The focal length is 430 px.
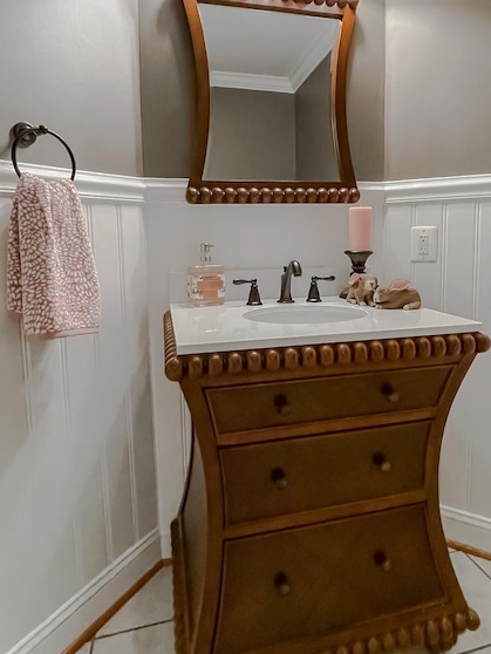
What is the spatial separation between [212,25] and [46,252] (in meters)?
0.92

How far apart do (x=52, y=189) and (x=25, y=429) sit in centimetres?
58

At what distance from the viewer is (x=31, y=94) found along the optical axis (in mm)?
988

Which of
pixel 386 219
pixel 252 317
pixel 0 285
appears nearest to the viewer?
pixel 0 285

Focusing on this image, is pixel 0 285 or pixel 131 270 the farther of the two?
pixel 131 270

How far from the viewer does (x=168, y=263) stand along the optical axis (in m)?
1.43

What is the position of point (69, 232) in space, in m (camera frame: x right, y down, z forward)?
(-0.40, -0.22, 0.99)

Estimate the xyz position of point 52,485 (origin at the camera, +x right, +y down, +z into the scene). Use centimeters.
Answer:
(-49, 40, 119)

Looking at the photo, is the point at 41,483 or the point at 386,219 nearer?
the point at 41,483

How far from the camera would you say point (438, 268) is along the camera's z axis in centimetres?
146

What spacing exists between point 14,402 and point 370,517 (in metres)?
0.89

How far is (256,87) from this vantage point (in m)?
1.32

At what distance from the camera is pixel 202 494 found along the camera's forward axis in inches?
45.0

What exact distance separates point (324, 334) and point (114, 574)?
3.47 ft

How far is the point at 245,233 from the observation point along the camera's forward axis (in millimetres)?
1455

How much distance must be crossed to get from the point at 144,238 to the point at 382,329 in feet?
2.74

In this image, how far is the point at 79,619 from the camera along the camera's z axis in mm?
1319

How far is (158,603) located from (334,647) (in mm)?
606

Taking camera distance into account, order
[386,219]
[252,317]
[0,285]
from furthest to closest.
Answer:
[386,219], [252,317], [0,285]

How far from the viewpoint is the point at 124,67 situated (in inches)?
48.0

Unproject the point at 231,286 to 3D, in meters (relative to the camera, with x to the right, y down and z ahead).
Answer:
(-0.05, -0.15, 1.46)

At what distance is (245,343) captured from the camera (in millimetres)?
878
